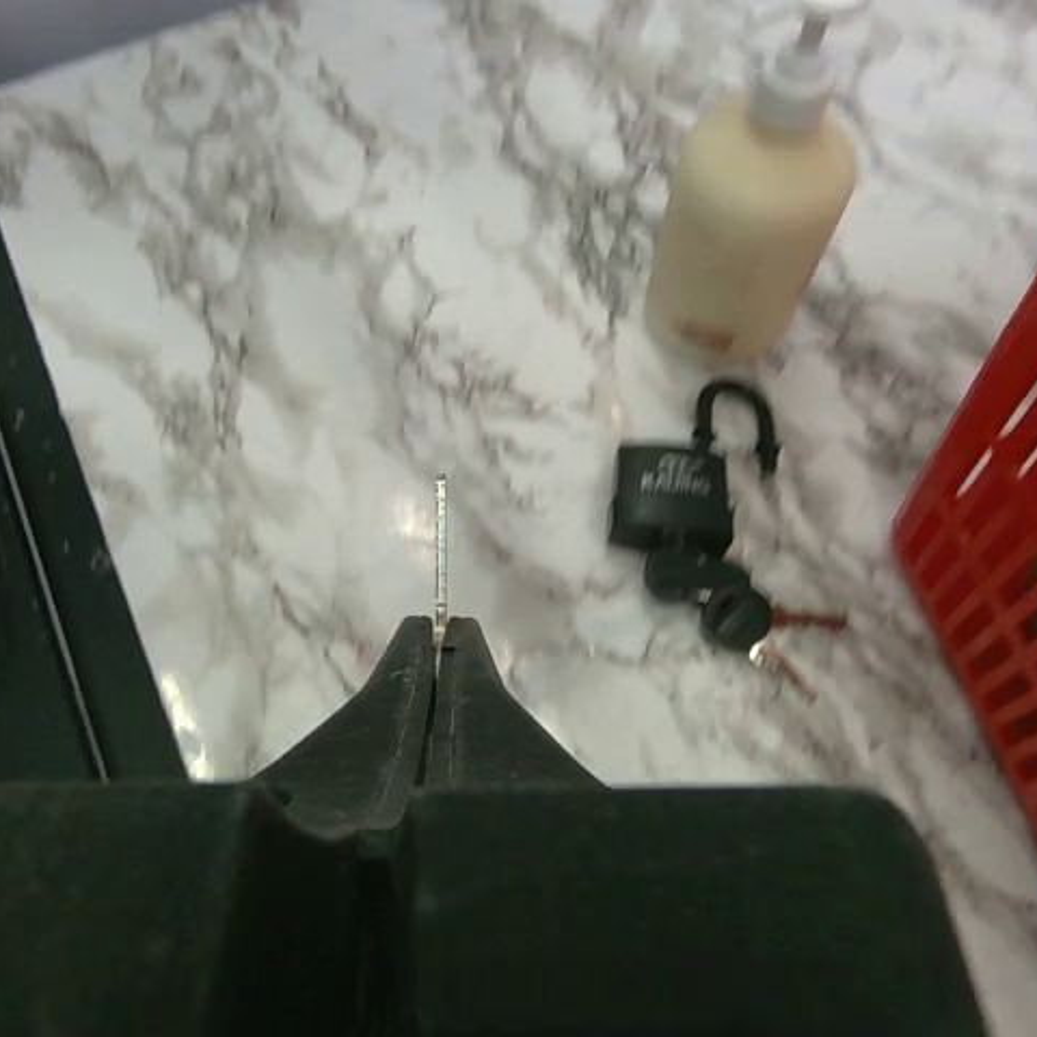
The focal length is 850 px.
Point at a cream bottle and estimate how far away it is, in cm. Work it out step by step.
Location: (763, 178)
Opposite edges: (686, 145), (845, 205)
Apparent size = sqrt((845 - 686)^2 + (205 - 145)^2) = 170 px
Physical size ≈ 7.3 cm
Depth = focal length * physical size / apparent size = 850 * 7.3 / 170 = 36.5 cm
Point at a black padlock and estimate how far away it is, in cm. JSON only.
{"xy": [672, 487], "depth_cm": 39.4}
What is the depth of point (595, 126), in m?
0.533
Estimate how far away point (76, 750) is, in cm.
37.7
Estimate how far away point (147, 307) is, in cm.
47.9
